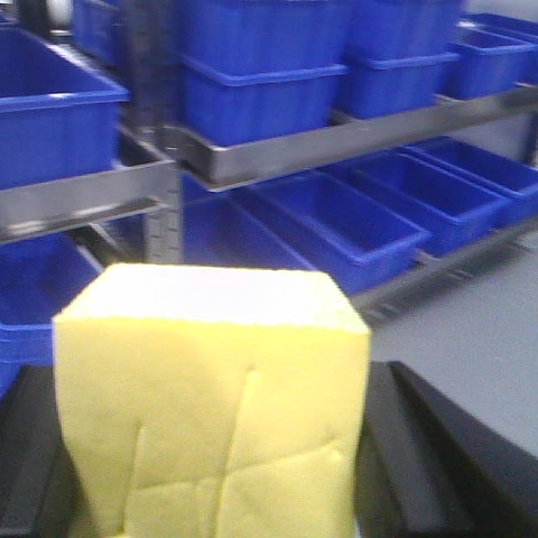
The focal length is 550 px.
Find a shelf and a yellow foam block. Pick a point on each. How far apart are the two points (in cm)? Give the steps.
Shelf: at (8, 214), depth ≈ 98.5 cm
Yellow foam block: at (211, 392), depth ≈ 8.9 cm
Offset across the image ≈ 36.6 cm
Depth offset = 98.5 − 8.9 = 89.6 cm
Straight-line distance = √(offset across the image² + depth offset²) = √(36.6² + 89.6²) = 96.8 cm
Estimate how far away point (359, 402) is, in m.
0.093
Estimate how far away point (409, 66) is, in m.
1.460
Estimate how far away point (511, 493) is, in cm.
7.0
